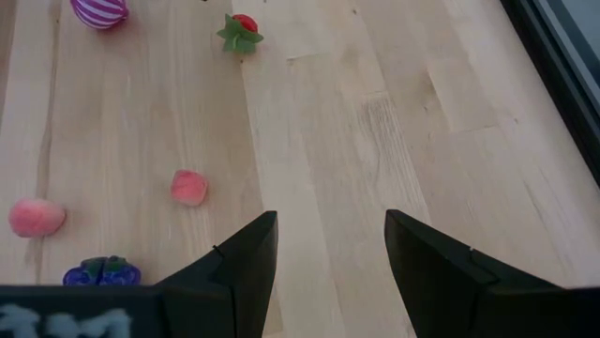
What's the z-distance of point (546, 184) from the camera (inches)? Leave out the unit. 10.7
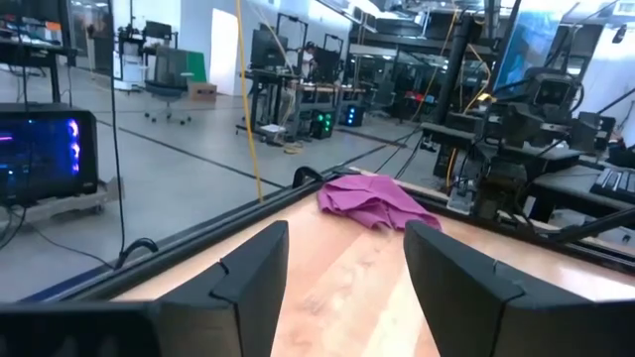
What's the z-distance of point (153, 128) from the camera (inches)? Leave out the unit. 161.3
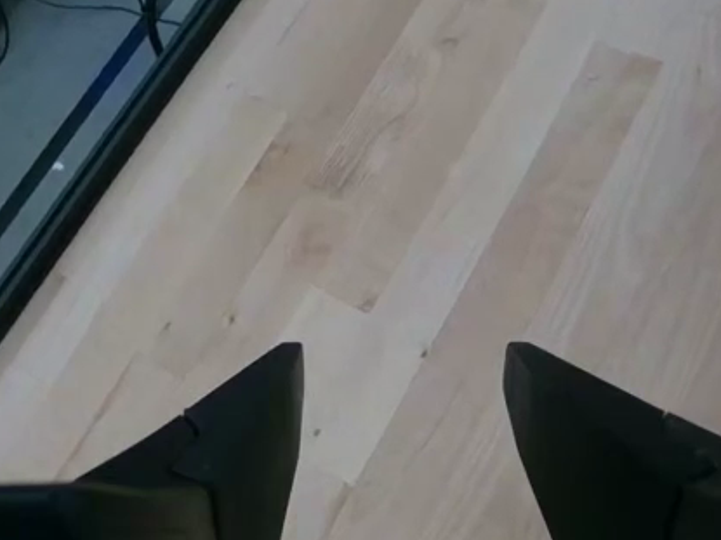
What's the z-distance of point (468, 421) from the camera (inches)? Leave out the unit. 13.3
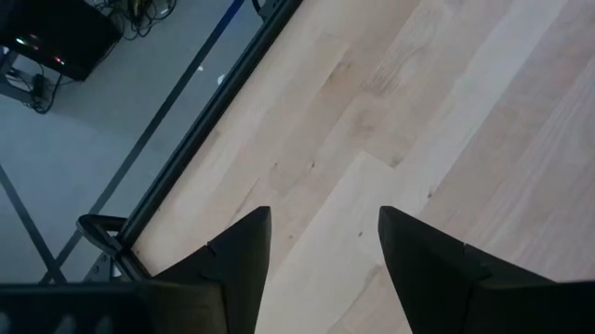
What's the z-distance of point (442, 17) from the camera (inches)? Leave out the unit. 14.3
